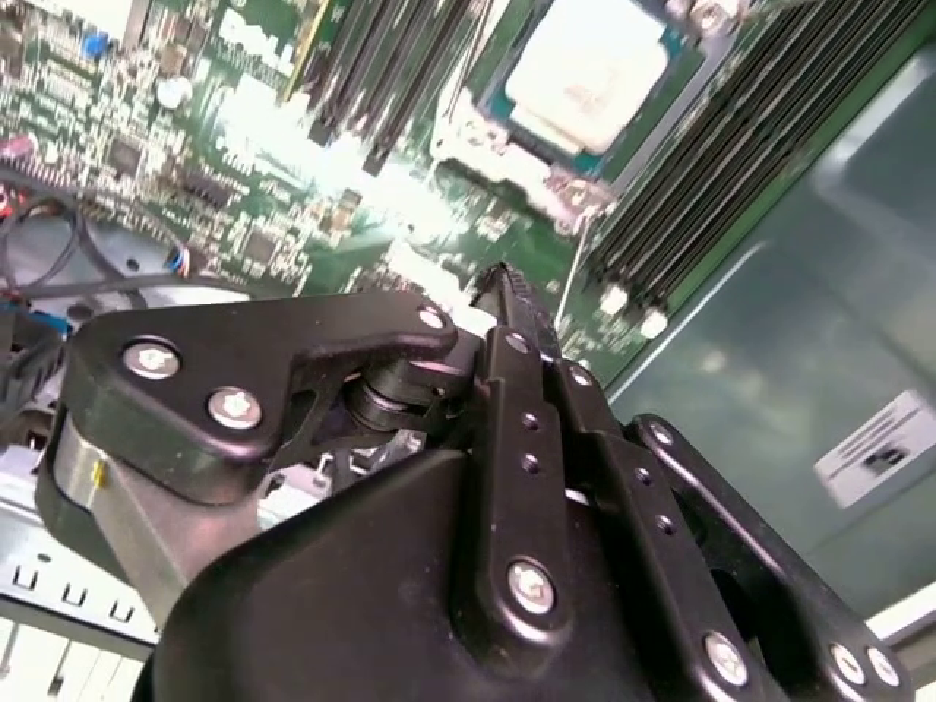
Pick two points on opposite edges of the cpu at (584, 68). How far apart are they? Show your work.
True size ≈ 4.4 cm
Edge pixels: (532, 35), (642, 105)
Apparent size = √((642 - 532)² + (105 - 35)²) = 130 px
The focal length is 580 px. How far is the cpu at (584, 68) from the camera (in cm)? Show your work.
Depth = focal length · true size / apparent size = 580 · 4.4 / 130 = 19.6 cm
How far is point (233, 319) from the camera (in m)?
0.09
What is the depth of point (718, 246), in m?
0.23
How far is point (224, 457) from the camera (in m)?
0.07
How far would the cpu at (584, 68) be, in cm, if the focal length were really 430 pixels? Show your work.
Depth = focal length · true size / apparent size = 430 · 4.4 / 130 = 14.6 cm
